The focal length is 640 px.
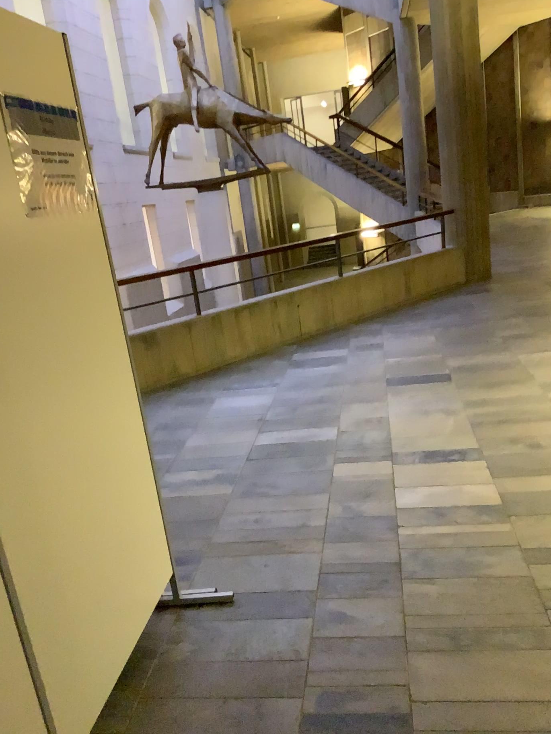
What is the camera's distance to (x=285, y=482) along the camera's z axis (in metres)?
3.26

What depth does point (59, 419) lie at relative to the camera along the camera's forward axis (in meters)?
1.65

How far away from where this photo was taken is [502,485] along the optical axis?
289 centimetres

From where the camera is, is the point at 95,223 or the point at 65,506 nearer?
the point at 65,506

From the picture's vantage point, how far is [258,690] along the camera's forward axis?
6.27 ft

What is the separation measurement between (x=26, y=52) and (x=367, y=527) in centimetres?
210

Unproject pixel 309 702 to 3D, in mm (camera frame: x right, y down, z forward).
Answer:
(98, 963, 1842)

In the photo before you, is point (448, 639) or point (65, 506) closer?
point (65, 506)

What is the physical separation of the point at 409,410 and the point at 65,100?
2.76 metres

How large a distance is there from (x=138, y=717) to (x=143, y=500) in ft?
2.11

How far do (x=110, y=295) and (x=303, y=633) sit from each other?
1276 mm

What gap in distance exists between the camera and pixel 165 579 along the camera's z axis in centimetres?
228

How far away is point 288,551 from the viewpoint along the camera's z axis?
8.61 ft

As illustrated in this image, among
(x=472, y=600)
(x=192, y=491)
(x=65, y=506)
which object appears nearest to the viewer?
(x=65, y=506)

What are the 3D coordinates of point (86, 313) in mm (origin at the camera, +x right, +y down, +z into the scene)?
(-551, -155, 1876)

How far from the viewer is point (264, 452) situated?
3669mm

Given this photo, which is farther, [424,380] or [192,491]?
[424,380]

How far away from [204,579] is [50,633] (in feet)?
3.36

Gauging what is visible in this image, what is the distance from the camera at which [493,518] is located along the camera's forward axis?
2.63 m

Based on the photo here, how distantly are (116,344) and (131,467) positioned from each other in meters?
0.40

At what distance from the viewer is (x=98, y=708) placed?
1.79 meters

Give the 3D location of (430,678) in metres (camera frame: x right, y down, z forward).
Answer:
(0.45, 0.90, 1.86)

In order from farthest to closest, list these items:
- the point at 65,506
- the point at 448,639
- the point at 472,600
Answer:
the point at 472,600 → the point at 448,639 → the point at 65,506
